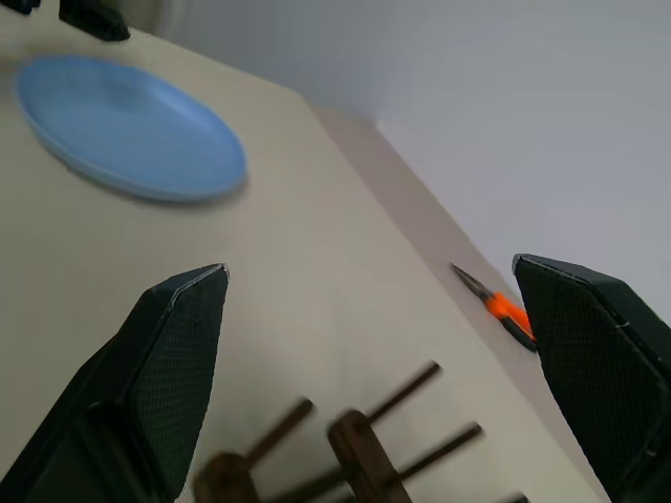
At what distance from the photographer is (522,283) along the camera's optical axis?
0.099 m

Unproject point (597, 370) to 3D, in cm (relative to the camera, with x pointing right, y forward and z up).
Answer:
(4.7, 7.2, -2.1)

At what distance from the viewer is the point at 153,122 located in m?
0.414

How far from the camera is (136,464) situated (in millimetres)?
62

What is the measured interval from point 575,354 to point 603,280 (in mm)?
15

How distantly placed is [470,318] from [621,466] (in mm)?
459

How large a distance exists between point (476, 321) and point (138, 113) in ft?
1.456

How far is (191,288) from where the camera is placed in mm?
79

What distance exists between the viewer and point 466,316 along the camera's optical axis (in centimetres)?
50.2

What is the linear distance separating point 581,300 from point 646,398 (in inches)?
0.76

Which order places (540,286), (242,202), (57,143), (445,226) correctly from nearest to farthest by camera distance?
(540,286) → (57,143) → (242,202) → (445,226)

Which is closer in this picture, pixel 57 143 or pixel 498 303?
pixel 57 143

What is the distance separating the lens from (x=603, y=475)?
7.1 cm

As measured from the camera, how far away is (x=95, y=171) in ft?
0.996

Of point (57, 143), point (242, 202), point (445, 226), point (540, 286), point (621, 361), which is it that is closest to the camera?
point (621, 361)

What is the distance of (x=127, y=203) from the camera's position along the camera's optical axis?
0.312m

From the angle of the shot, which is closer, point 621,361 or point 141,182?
point 621,361

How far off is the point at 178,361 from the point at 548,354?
7.5 cm

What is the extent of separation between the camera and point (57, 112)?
332 mm

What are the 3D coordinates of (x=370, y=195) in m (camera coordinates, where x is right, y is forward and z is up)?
(0.059, 0.601, 0.081)

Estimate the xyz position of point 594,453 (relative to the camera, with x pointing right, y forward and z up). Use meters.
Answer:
(0.048, 0.073, -0.036)

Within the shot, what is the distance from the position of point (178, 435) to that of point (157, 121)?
0.413 meters
